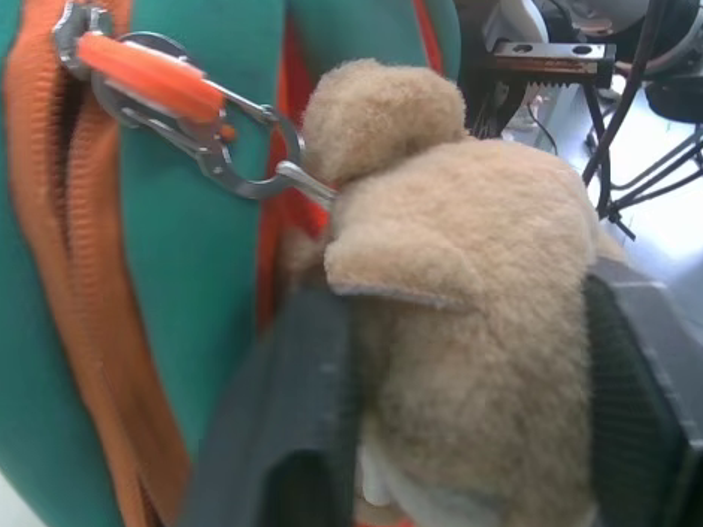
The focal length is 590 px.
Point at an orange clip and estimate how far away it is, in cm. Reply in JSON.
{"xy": [169, 82], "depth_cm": 7.8}
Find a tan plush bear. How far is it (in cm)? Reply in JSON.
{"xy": [464, 239], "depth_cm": 8.3}
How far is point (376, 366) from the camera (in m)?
0.079
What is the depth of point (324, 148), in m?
0.090
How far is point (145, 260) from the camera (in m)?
0.084
